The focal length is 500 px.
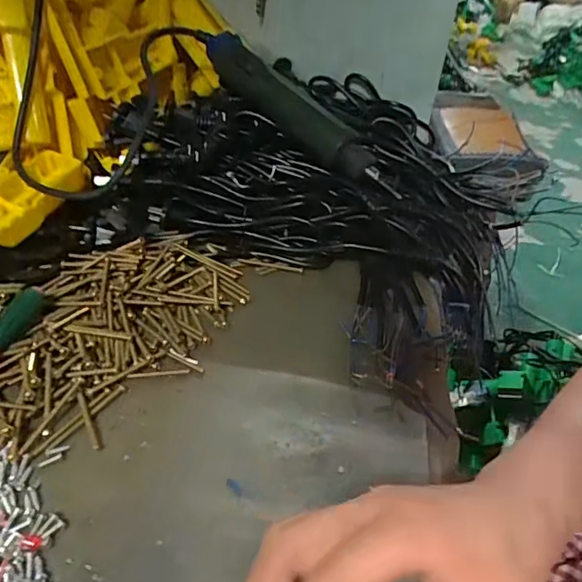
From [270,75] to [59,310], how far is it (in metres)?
0.297

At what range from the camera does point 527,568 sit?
0.628ft

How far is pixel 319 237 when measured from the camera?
0.451m

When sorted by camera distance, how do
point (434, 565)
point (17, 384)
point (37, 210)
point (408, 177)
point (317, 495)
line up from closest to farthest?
point (434, 565), point (317, 495), point (17, 384), point (37, 210), point (408, 177)

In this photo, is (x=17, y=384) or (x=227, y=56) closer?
(x=17, y=384)

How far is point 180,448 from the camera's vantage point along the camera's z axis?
0.304 metres

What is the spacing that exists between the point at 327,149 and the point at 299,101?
0.052m

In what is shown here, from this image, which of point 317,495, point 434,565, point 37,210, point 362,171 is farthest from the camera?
point 362,171

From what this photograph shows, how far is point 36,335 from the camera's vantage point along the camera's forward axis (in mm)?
348

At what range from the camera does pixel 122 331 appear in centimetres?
36.1

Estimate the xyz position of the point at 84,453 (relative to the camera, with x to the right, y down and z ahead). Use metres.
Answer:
(-0.122, 0.096, 0.296)

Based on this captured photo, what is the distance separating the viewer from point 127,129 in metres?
0.467

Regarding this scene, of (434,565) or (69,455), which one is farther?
(69,455)

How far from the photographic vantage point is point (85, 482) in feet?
0.925

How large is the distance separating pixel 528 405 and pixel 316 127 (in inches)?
30.44

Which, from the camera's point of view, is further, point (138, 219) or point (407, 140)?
point (407, 140)

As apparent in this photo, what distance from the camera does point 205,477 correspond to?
0.945 ft

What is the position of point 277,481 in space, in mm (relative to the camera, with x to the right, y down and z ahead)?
(-8, 110, 289)

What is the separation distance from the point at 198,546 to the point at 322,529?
0.303ft

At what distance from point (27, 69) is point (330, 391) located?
0.398 metres

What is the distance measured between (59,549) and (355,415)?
182 millimetres

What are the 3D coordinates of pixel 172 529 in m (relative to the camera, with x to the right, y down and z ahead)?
(-0.063, 0.126, 0.265)

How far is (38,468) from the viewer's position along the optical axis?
0.938ft
